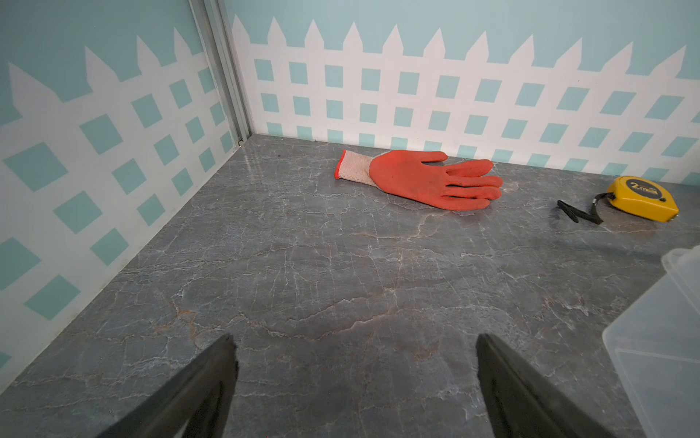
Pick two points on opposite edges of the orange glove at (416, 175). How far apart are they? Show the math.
Actual span ≈ 21.9 cm
Edges: (338, 162), (500, 190)
Span in pixels = √((500 - 338)² + (190 - 162)²) = 164 px
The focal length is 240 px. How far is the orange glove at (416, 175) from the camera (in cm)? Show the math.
Distance = focal length · actual span / span in pixels = 240 · 21.9 / 164 = 32.0 cm
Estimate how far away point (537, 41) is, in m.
0.331
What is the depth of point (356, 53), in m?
0.376
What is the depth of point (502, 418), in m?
0.075
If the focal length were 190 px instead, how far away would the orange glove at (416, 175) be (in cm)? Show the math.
Distance = focal length · actual span / span in pixels = 190 · 21.9 / 164 = 25.4 cm
